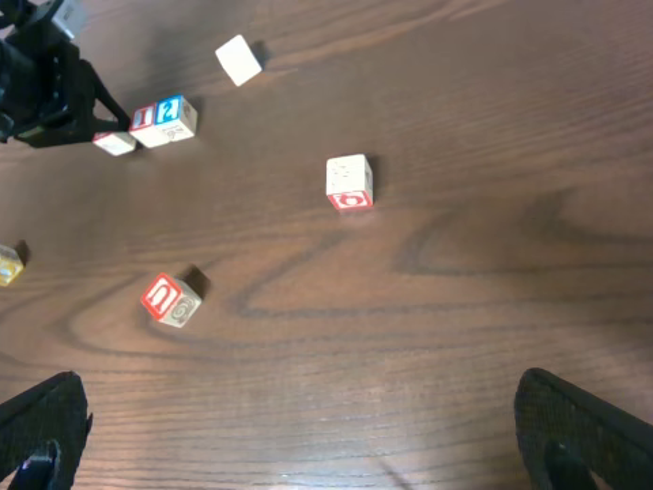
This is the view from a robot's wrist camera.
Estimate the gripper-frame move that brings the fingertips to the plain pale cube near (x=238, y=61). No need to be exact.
6 cm left, 5 cm up, 39 cm forward.
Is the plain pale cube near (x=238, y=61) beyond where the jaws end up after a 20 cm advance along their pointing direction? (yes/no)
Yes.
